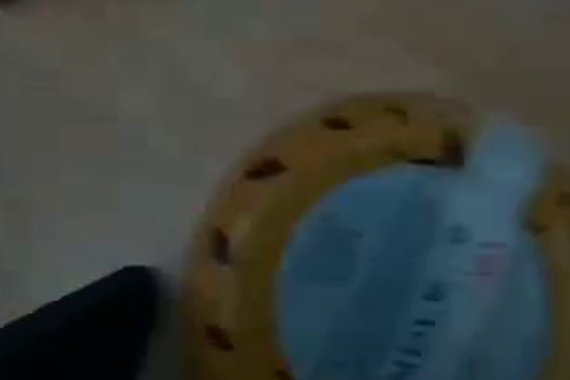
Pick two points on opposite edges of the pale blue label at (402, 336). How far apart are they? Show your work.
True span ≈ 3.6 cm
Opposite edges: (295, 376), (545, 284)
Apparent span = √((545 − 295)² + (376 − 284)²) = 266 px
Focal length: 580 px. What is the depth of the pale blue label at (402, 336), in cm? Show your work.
Distance from the camera = focal length × true span ÷ apparent span = 580 × 3.6 ÷ 266 = 7.8 cm
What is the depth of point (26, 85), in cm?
12.0
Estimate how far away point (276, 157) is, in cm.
8.4
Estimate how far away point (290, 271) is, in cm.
7.9
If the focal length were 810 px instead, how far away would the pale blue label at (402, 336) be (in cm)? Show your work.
Distance from the camera = focal length × true span ÷ apparent span = 810 × 3.6 ÷ 266 = 11.0 cm
